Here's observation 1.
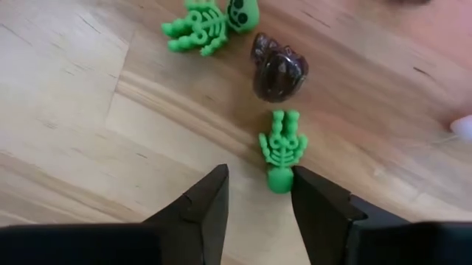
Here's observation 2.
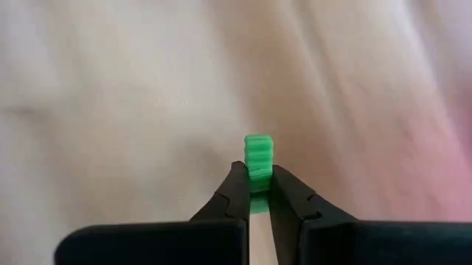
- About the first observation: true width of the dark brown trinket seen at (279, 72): 2 centimeters.
